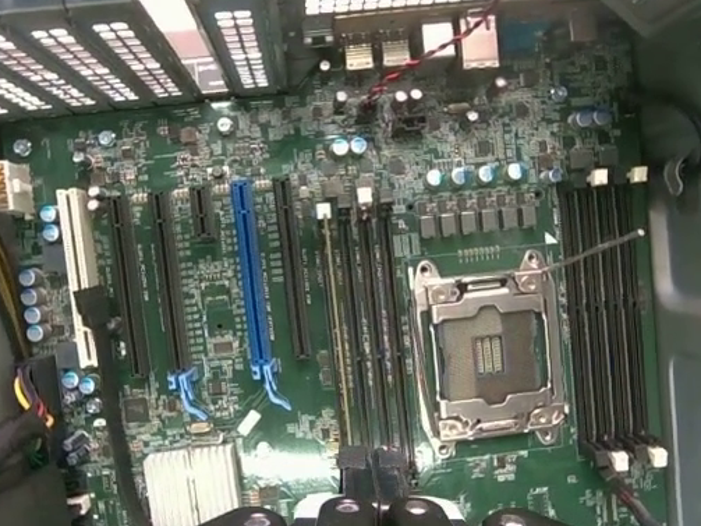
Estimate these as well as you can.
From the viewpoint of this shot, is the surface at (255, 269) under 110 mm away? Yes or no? No.
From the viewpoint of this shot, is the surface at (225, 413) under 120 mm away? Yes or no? No.
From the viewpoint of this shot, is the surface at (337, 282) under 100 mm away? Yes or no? No.
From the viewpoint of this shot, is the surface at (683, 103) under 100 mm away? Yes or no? No.
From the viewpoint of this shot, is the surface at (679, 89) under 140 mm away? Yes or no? No.
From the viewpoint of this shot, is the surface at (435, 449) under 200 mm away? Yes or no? No.
